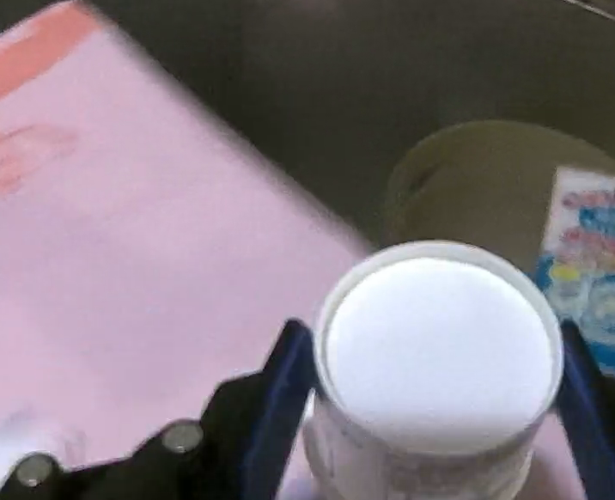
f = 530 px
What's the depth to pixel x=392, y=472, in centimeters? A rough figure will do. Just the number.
10
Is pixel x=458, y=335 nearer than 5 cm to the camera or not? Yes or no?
no
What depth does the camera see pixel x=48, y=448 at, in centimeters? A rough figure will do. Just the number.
20
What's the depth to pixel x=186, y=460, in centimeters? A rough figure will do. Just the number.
8
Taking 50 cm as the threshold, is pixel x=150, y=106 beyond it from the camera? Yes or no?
no
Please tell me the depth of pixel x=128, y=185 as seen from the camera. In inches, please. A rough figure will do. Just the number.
11
